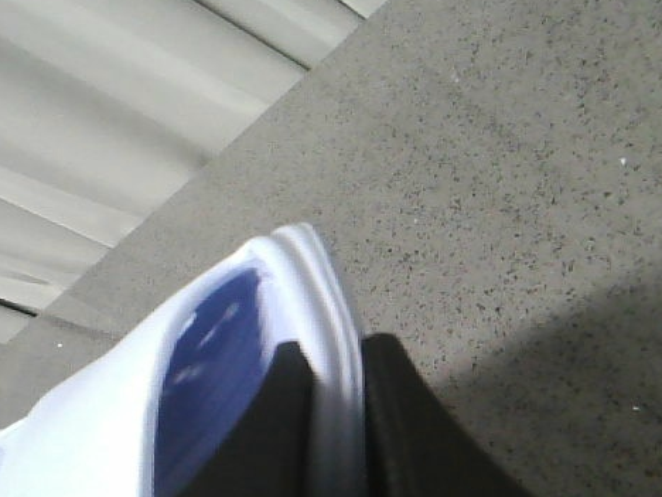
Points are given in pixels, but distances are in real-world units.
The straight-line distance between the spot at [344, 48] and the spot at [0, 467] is 54.6 cm.
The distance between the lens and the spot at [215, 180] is 69.8 cm.
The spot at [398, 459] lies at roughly 8.9 cm from the camera.
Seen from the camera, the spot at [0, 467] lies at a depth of 8.0 cm.
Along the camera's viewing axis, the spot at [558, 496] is 28.0 cm out.
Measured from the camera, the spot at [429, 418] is 9.6 cm away.
